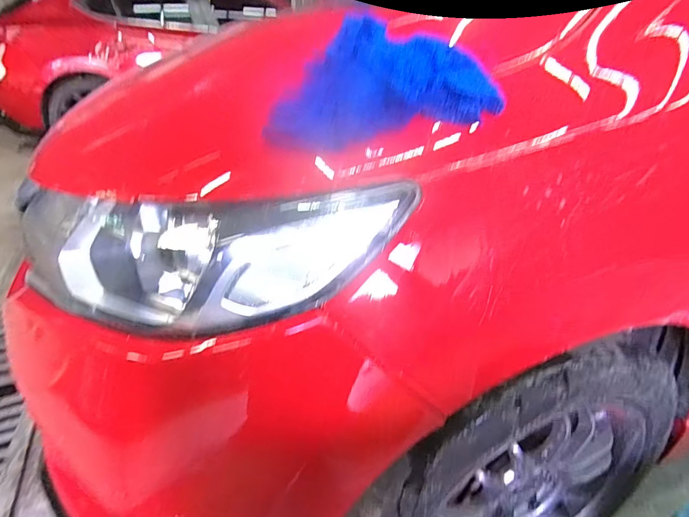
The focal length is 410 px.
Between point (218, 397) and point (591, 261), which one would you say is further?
point (218, 397)

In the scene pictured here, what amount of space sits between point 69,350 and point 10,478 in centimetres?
69.3

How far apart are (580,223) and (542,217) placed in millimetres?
45

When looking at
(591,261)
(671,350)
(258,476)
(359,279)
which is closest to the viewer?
(359,279)

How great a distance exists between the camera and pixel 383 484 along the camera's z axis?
48.7 centimetres

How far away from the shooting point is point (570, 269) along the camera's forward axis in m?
0.407

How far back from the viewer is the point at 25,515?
3.101 ft

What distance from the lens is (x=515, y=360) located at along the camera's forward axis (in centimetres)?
42.7

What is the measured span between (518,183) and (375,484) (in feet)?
1.261

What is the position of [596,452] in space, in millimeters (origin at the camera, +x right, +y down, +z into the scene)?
(402, 308, 640)

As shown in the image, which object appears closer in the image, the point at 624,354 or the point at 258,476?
the point at 624,354

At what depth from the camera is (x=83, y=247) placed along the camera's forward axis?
54.2cm

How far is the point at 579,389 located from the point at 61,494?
0.866 meters

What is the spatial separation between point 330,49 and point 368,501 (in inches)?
19.93

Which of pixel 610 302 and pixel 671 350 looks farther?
pixel 671 350

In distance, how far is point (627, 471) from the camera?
27.60 inches

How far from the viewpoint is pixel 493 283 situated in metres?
0.385

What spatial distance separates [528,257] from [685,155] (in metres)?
0.232

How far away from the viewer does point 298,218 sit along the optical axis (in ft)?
1.198

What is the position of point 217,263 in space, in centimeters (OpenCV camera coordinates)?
(-11.5, 0.5, 37.1)

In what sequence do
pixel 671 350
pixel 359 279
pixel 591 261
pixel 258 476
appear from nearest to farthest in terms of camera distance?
pixel 359 279
pixel 591 261
pixel 258 476
pixel 671 350

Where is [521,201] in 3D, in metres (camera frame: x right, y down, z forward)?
(0.168, -0.054, 0.387)

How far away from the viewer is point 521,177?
0.387 metres
